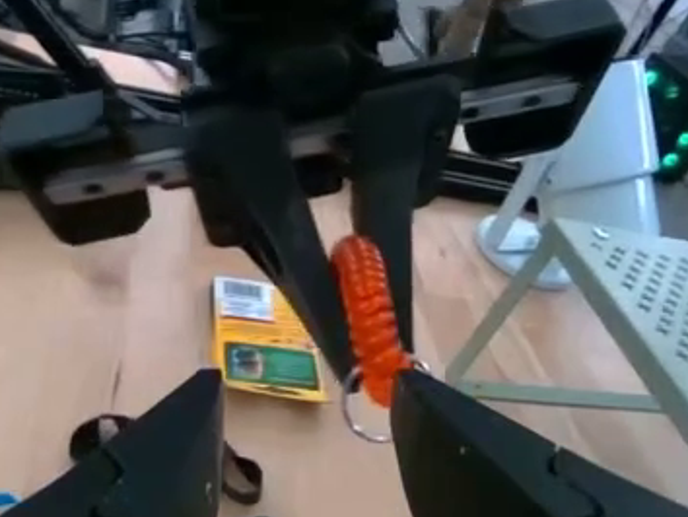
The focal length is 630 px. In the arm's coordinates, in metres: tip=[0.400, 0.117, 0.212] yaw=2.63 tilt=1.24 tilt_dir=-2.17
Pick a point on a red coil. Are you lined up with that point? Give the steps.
Red coil: pixel (381, 354)
Spot straight below the gripper: below the picture
Error right in the picture ≈ 0.024 m
Error up in the picture ≈ 0.033 m
Picture right, in the arm's axes = (cos(yaw), sin(yaw)) = (cos(2.63), sin(2.63)) = (-0.872, 0.490)
Picture up, in the arm's axes = (-sin(yaw), cos(yaw)) = (-0.490, -0.872)
Move = error right × picture right + error up × picture up = 0.024 × (-0.872, 0.490) + 0.033 × (-0.490, -0.872) = (-0.037, -0.017) m
Goal = tip + move = (0.400, 0.117) + (-0.037, -0.017) = (0.363, 0.100) m
Distance to move = √((-0.037)² + (-0.017)²) = 0.041 m
Lined up (within 0.02 m)? 0.041 ≥ 0.02, so no
